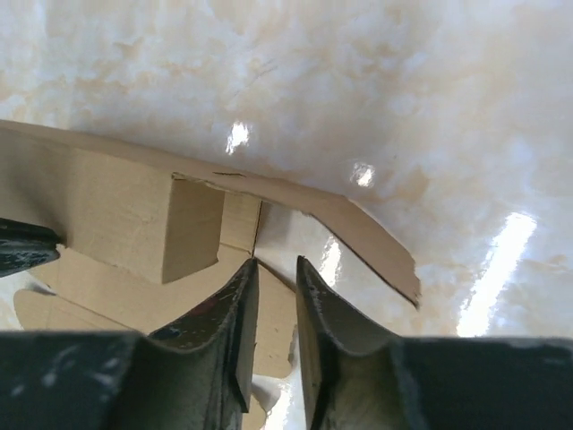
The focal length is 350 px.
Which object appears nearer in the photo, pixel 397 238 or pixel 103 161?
pixel 103 161

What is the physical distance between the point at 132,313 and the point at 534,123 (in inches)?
11.36

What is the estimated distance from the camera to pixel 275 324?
0.746 feet

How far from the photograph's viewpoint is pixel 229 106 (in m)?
0.224

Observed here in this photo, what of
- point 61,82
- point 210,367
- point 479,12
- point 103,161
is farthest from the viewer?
point 61,82

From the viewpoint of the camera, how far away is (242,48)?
217mm

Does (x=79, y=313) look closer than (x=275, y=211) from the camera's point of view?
No

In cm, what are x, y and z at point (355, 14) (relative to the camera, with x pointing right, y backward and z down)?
(3.8, -19.2, -11.2)

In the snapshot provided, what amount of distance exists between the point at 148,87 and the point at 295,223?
14.3cm

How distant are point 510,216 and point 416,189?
4.8 centimetres

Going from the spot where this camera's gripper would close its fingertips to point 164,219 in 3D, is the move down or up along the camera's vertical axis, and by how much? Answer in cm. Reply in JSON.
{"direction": "up", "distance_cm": 2.0}

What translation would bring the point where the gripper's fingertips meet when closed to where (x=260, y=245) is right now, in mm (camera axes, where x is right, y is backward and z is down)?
(-13, -79, -2)

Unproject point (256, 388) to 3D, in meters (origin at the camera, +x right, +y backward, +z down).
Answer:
(-0.021, -0.242, 0.118)

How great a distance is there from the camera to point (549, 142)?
168 mm

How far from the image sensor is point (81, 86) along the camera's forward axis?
266 millimetres

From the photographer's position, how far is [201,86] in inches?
9.04

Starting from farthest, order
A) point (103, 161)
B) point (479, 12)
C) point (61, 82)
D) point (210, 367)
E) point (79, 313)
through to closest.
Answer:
1. point (79, 313)
2. point (61, 82)
3. point (479, 12)
4. point (103, 161)
5. point (210, 367)

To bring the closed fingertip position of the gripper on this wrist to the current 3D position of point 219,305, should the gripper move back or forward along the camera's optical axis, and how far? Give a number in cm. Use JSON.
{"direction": "back", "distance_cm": 5.6}

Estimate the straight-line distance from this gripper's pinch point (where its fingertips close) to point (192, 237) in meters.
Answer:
0.040

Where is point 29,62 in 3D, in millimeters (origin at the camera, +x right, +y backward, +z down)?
(-209, -282, -127)

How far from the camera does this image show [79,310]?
0.294m

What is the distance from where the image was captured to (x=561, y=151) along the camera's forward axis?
166 mm

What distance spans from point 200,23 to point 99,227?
151 millimetres

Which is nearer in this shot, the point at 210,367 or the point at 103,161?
the point at 210,367

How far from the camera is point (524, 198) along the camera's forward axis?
174 millimetres

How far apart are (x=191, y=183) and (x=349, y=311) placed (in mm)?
89

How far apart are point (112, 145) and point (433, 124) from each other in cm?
17.8
